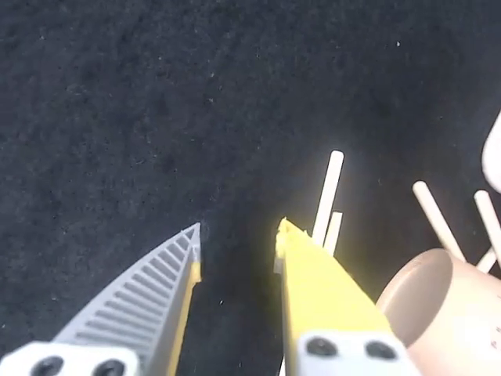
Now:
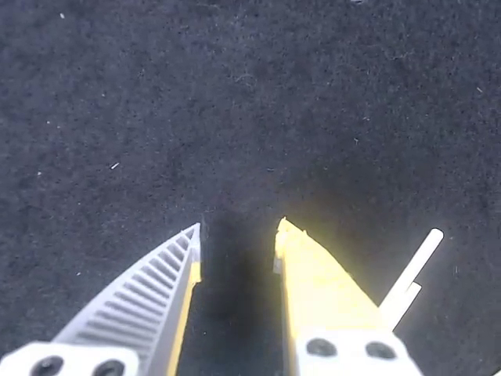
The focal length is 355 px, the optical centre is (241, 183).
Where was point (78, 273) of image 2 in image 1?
[4, 325]
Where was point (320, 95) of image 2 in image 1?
[158, 74]
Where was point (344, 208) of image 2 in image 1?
[231, 169]
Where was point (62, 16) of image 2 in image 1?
out of view
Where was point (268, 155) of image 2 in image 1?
[132, 150]
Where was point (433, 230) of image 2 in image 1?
[334, 154]
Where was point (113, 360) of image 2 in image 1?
on the gripper
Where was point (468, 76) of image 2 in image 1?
out of view
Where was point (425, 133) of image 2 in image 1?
[282, 65]
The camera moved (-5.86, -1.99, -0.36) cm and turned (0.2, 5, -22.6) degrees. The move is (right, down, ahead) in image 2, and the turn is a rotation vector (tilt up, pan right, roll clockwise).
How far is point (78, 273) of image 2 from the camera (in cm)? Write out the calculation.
Match in image 1: (4, 325)
Lens distortion: small
Corrected for the turn = (4, 325) rotated by (-0.2, -5, 22.6) degrees = (-84, 221)
Parallax in x = -84 − 78 = -162 px
Pixels from centre = -84 − 241 = -325 px
Depth = (focal length × move right − pixels from centre × move ahead) ÷ parallax = (355 × (-5.86) − (-325) × (-0.36)) ÷ (-162) = (-2080.3 − 117) ÷ (-162) = -2197.3 ÷ (-162) = 13.6 cm
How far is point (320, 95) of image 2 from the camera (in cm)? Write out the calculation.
Match in image 1: (158, 74)
Lens distortion: small
Corrected for the turn = (158, 74) rotated by (-0.2, -5, 22.6) degrees = (175, 43)
Parallax in x = 175 − 320 = -145 px
Pixels from centre = 175 − 241 = -66 px
Depth = (focal length × move right − pixels from centre × move ahead) ÷ parallax = (355 × (-5.86) − (-66) × (-0.36)) ÷ (-145) = (-2080.3 − 23.76) ÷ (-145) = -2104.06 ÷ (-145) = 14.5 cm
